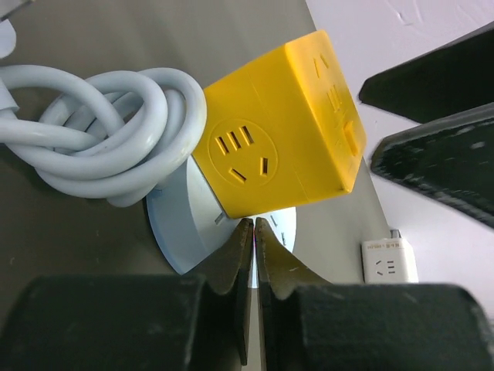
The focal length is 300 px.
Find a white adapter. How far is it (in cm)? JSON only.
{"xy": [388, 258], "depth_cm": 38.4}
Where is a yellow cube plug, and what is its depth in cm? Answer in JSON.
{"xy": [282, 144], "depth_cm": 11.4}
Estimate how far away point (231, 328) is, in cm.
5.5
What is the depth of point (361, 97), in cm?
16.6
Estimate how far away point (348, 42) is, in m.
0.499
